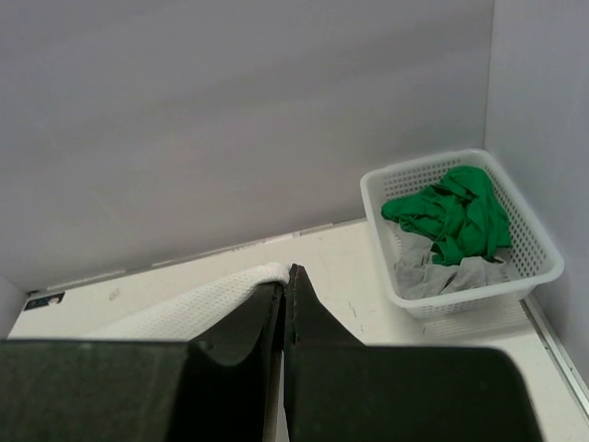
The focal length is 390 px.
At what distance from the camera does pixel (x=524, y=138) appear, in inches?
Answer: Around 24.2 inches.
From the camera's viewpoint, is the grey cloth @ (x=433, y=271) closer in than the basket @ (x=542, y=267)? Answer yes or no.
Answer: no
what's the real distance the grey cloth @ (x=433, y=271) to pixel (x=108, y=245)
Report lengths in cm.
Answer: Straight line: 74.2 centimetres.
